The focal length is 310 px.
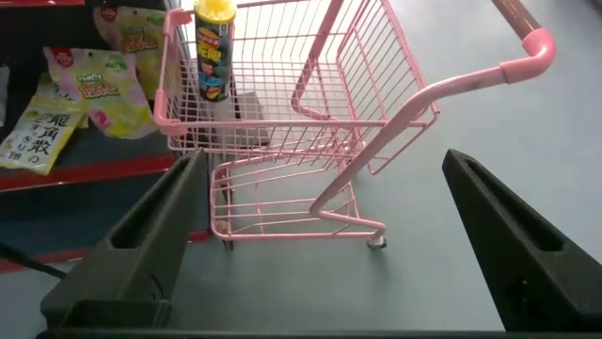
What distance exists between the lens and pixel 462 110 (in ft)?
5.357

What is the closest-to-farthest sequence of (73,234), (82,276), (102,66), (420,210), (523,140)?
1. (82,276)
2. (102,66)
3. (73,234)
4. (420,210)
5. (523,140)

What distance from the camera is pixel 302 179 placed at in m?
1.306

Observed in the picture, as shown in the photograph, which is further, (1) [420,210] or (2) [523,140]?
(2) [523,140]

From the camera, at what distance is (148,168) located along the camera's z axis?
731mm

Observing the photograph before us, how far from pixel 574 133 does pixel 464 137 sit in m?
0.653

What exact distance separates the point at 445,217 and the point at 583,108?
120.8 cm

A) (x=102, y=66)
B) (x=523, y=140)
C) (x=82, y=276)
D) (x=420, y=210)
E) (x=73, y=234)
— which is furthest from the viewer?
(x=523, y=140)

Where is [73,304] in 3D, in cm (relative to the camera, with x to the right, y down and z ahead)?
(-4.4, 2.6, 6.1)

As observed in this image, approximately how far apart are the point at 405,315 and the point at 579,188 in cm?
112.0

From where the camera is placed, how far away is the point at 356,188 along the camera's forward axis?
1332 mm

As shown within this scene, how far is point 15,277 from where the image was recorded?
3.352ft

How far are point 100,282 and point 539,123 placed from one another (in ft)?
6.874

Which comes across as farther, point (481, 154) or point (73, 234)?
point (481, 154)

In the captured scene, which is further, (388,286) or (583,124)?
(583,124)

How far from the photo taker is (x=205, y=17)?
50.8cm

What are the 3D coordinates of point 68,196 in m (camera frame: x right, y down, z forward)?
(-0.788, 0.088, 1.060)

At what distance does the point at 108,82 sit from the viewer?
2.028 feet

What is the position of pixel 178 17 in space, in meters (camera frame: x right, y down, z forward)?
(-0.251, -0.319, 0.644)

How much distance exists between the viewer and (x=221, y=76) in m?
0.627

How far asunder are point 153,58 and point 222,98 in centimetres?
20.1

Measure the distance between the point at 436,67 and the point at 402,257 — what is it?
1206mm

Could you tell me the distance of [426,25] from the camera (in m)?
2.004
